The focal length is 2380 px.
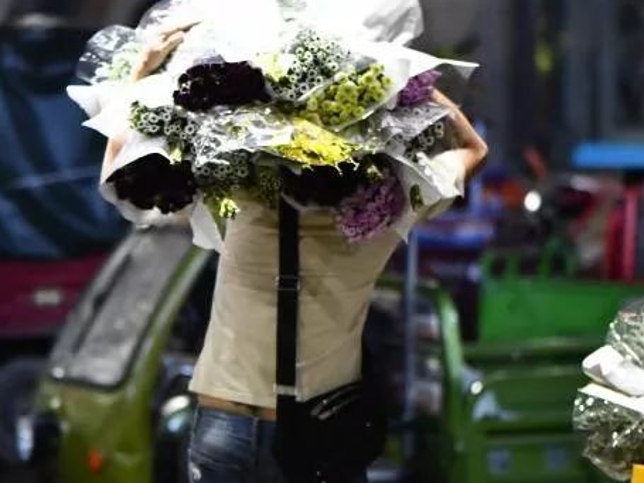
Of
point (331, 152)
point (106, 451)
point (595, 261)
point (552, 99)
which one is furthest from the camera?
point (552, 99)

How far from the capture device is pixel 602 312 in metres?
12.4

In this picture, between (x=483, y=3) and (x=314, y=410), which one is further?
(x=483, y=3)

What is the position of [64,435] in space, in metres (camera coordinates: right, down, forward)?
(-0.88, 0.66, 8.10)

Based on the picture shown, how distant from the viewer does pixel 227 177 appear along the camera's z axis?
5.20 metres

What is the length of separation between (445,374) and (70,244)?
24.9 ft

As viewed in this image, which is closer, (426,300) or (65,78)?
(426,300)

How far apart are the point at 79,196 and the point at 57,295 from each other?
2.85 feet

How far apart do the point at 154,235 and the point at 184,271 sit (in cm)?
45

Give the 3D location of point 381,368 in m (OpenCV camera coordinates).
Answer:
(0.17, 0.37, 6.94)

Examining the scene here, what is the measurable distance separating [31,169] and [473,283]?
329cm

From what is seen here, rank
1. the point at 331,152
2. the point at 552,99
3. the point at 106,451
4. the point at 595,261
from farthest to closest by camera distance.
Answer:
the point at 552,99, the point at 595,261, the point at 106,451, the point at 331,152

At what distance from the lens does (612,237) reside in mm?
14250

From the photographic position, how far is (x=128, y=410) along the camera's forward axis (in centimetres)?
787

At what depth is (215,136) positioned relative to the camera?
5.16 m

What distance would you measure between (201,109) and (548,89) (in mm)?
23651

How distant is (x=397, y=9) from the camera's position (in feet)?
17.9

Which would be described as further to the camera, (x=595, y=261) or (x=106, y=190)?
(x=595, y=261)

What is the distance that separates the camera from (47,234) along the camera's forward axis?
1507cm

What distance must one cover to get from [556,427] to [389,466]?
1.90 ft

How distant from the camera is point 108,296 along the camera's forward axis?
8.48 meters

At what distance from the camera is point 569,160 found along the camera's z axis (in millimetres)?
27916

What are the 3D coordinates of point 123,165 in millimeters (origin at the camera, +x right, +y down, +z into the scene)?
(-439, -170, 5269)
